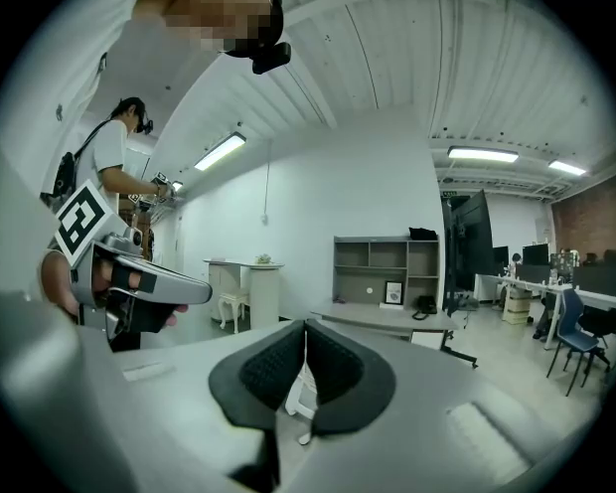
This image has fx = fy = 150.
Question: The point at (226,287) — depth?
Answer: ~160.4 cm

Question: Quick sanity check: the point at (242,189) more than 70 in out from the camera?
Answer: Yes

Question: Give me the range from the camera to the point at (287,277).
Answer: ~172.1 cm

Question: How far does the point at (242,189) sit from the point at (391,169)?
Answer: ~212.1 cm

